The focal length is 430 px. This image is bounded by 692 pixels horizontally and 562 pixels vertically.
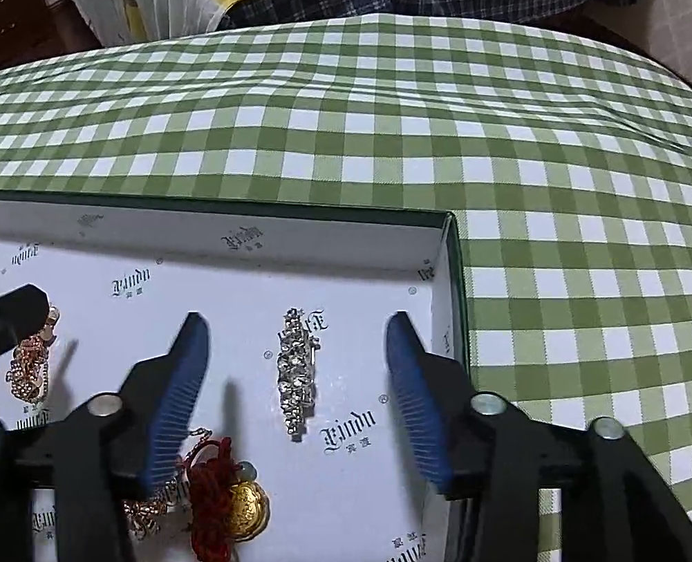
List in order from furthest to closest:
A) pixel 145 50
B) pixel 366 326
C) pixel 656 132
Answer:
pixel 145 50
pixel 656 132
pixel 366 326

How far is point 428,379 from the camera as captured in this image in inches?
3.69

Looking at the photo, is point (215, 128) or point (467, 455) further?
point (215, 128)

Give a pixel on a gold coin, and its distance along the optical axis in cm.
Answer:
[249,511], 11.9 cm

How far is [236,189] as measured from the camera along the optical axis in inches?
7.62

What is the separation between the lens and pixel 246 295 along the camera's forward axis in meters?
0.164

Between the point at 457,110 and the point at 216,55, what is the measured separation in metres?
0.196

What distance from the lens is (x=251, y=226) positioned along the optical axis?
0.154 m

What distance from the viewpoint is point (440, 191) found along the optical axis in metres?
0.190

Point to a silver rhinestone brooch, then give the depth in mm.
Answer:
[296, 373], 148 mm

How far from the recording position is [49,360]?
0.147 metres

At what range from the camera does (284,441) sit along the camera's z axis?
0.136 m

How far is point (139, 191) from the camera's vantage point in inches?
7.74

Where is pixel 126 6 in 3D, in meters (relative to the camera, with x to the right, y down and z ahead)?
(-0.319, -0.397, 0.469)

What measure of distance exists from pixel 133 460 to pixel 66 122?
0.267 metres

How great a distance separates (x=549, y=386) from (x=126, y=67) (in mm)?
357

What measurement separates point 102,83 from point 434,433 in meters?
0.334

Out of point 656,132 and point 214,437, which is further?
point 656,132

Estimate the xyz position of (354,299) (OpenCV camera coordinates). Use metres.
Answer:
(0.003, 0.007, 0.163)
